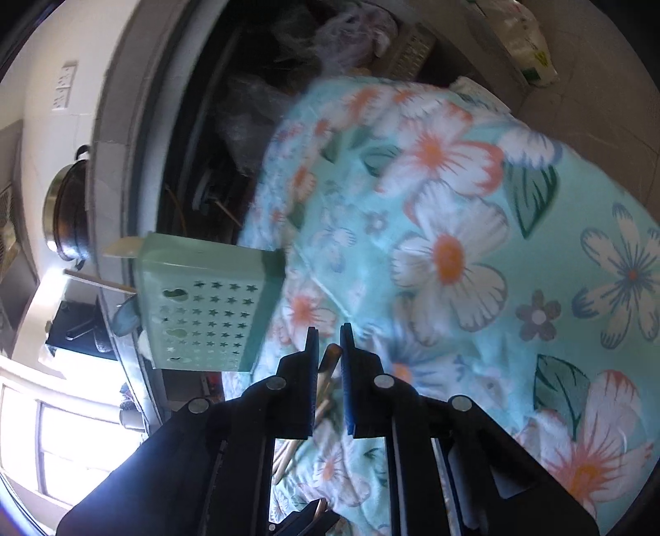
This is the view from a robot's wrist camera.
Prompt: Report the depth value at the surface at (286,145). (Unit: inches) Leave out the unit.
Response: 11

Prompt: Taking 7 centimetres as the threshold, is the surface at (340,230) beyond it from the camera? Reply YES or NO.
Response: YES

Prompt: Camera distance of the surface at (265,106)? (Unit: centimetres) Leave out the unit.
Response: 42

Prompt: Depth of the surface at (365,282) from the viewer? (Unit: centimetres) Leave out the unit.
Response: 14

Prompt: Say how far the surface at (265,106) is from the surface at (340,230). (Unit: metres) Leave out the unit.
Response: 0.42

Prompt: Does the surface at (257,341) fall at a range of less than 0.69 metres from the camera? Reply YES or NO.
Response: YES

